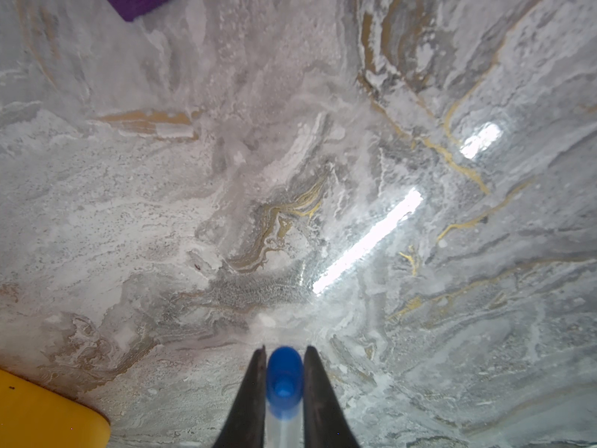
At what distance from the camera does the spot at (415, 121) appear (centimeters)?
11.2 centimetres
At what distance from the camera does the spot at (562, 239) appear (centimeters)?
13.6 centimetres
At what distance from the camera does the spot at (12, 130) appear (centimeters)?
12.5 centimetres
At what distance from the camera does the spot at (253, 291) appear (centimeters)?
17.2 centimetres
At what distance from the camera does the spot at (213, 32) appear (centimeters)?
9.9 centimetres
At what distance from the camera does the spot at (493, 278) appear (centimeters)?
15.1 centimetres
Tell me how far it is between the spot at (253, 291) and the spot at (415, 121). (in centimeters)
13.2 centimetres
